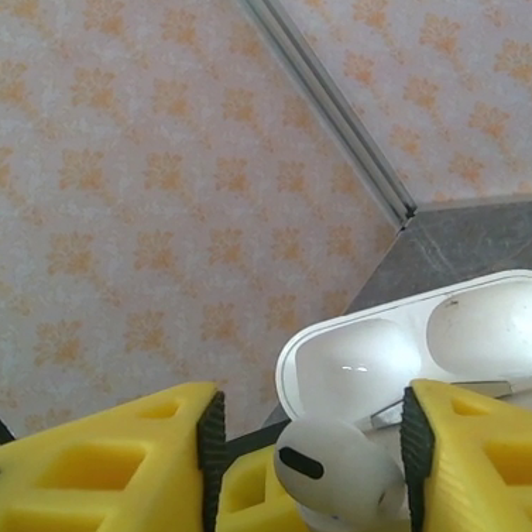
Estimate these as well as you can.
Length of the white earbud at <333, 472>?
~2.3 cm
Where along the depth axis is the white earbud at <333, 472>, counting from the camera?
~9.1 cm
